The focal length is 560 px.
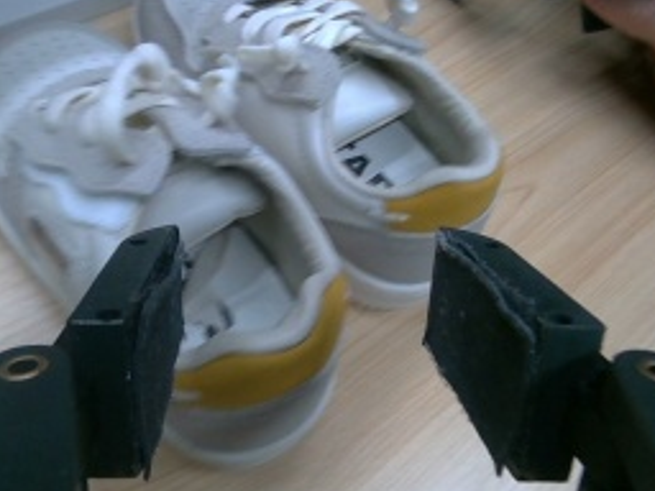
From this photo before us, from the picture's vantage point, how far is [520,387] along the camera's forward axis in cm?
7.6

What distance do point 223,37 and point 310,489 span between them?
0.477 ft

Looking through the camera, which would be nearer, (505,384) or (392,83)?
(505,384)

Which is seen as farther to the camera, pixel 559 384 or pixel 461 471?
pixel 461 471

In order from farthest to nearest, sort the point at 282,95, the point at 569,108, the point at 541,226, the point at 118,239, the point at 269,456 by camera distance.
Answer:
1. the point at 569,108
2. the point at 541,226
3. the point at 269,456
4. the point at 282,95
5. the point at 118,239

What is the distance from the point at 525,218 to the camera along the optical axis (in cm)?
24.2

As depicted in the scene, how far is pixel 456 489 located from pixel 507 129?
158 millimetres

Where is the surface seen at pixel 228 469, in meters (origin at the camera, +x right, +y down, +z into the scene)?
(-0.030, 0.068, 0.166)

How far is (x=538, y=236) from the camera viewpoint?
23.9 cm

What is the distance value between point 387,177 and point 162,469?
114mm

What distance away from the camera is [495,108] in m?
0.267

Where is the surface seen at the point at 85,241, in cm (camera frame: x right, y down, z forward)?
(-5.3, -0.1, 11.5)

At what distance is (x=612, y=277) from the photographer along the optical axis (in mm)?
240

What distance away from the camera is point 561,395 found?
0.075 m

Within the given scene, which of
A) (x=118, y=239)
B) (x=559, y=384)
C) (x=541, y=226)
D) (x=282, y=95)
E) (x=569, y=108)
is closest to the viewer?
(x=559, y=384)

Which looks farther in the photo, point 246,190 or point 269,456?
point 269,456

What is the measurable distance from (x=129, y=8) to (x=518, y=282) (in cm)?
22.1

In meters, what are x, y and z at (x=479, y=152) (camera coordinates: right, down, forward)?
(0.046, -0.029, 0.177)

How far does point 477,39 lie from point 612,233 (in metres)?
0.114

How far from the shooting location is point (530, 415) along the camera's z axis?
7.6cm

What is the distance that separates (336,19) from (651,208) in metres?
0.174

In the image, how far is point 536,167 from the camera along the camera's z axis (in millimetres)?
257

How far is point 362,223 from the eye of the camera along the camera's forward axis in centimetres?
16.4
